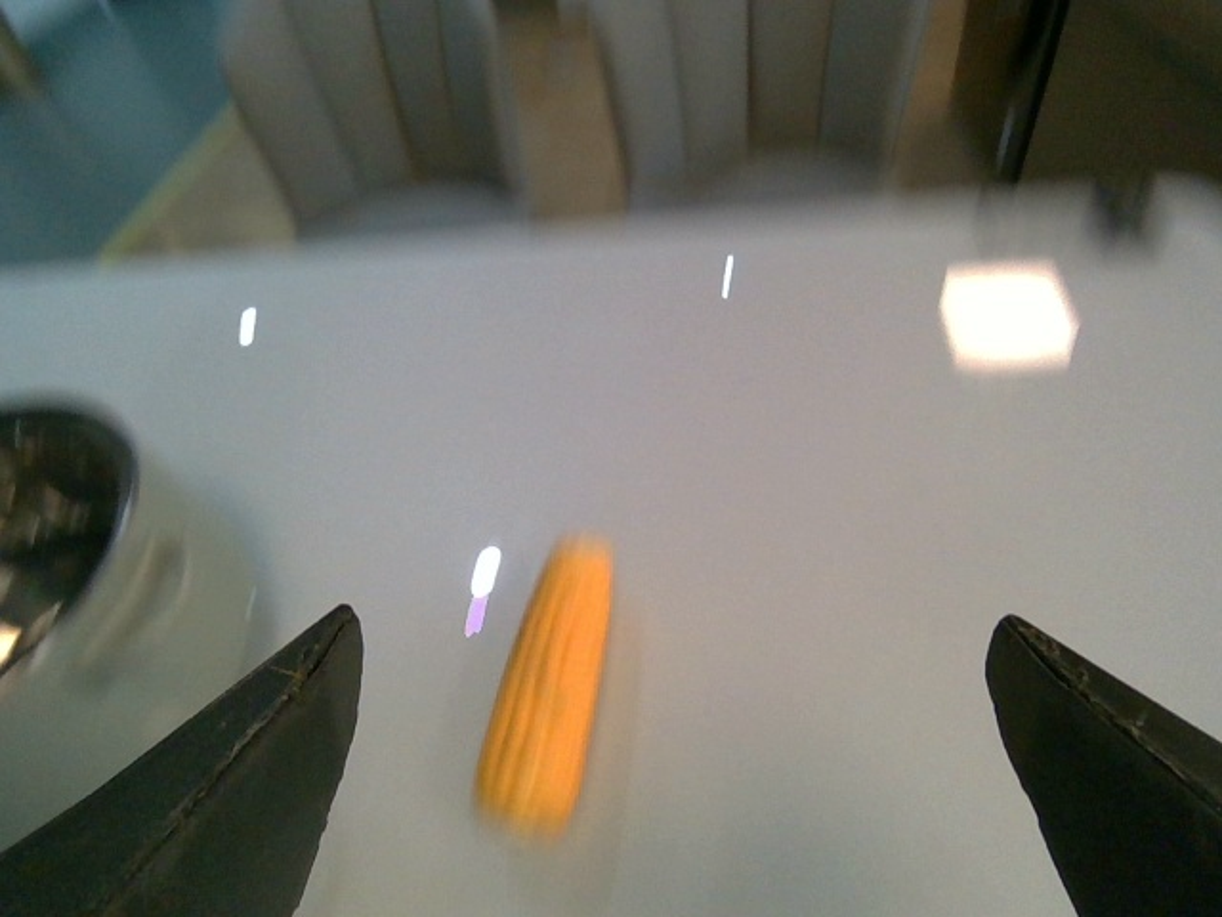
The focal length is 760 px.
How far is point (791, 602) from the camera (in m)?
0.44
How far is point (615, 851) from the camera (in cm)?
36.5
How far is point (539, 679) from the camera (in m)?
0.37
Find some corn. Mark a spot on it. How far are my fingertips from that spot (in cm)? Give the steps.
Where the fingertips would meet: pixel (671, 638), depth ≈ 10.0 cm
Corn: pixel (531, 759), depth ≈ 34.9 cm
Forward = object depth - fingertip depth = 34.9 - 10.0 = 24.9 cm
Right of the fingertips ≈ -4.5 cm
Down from the fingertips ≈ 11.2 cm
Total distance = sqrt(forward^2 + right^2 + down^2) = sqrt(24.9^2 + (-4.5)^2 + 11.2^2) = 27.7 cm
